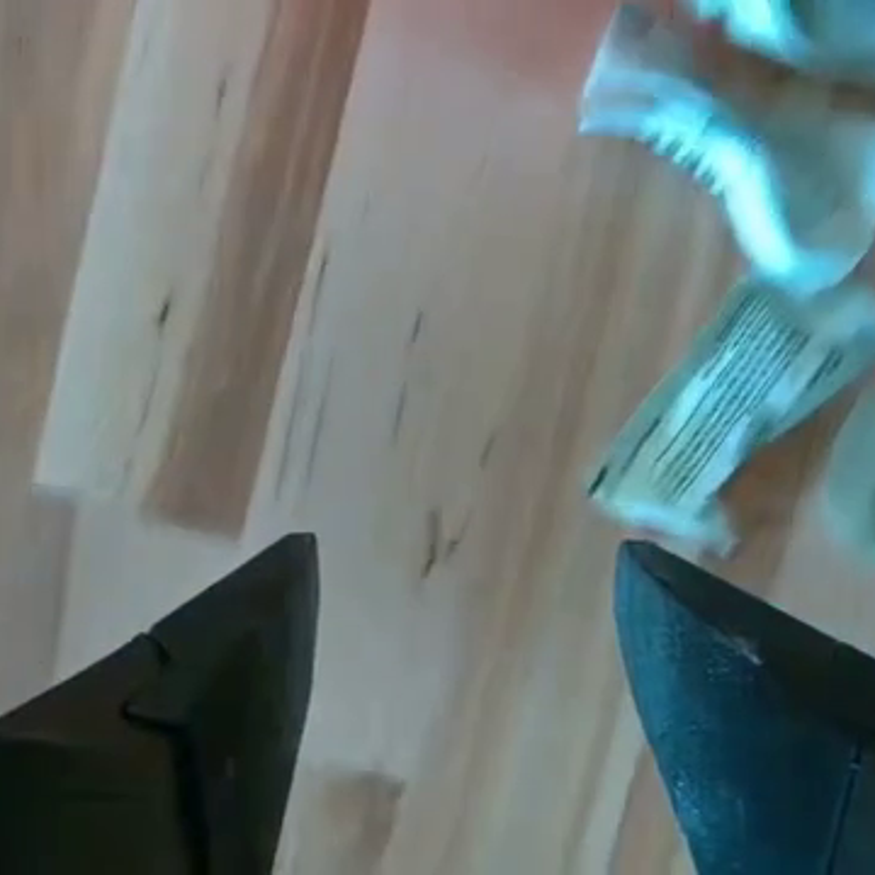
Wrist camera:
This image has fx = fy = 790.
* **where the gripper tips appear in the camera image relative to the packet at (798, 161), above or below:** below
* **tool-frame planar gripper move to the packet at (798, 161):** right by 6.2 centimeters / up by 5.5 centimeters
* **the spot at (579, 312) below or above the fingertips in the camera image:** above
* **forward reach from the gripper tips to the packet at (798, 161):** 5.7 centimeters
